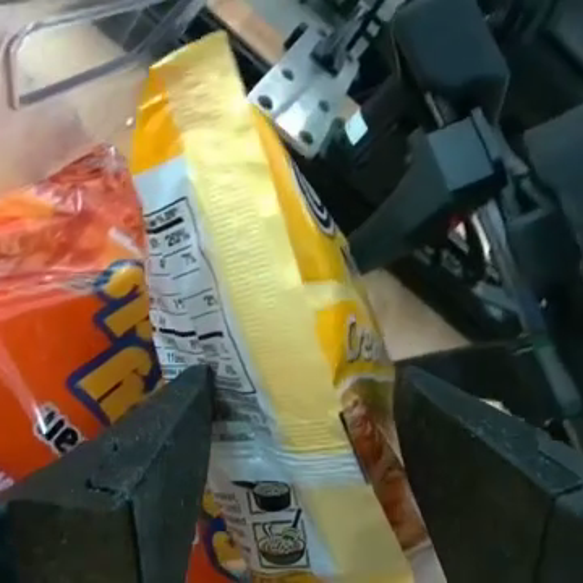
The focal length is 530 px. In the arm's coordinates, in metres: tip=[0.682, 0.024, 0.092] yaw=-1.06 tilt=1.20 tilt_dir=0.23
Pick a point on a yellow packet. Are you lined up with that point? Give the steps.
Yellow packet: pixel (261, 313)
Spot straight below the gripper: (136, 508)
Offset right in the image: about -0.016 m, ignoring height (the point only appears right of the landing spot because of the viewpoint)
Offset up in the image: about 0.009 m
Image right, in the arm's axes = (cos(yaw), sin(yaw)) = (cos(-1.06), sin(-1.06)) = (0.489, -0.872)
Image up, in the arm's axes = (-sin(yaw), cos(yaw)) = (0.872, 0.489)
Move = offset right * image right + offset up * image up = -0.016 * (0.489, -0.872) + 0.009 * (0.872, 0.489) = (0.000, 0.018) m
Target = tip + move = (0.682, 0.024) + (0.000, 0.018) = (0.682, 0.042) m
Distance to move = sqrt(0.000^2 + 0.018^2) = 0.018 m
Lined up (within 0.02 m)? 0.018 < 0.02, so yes
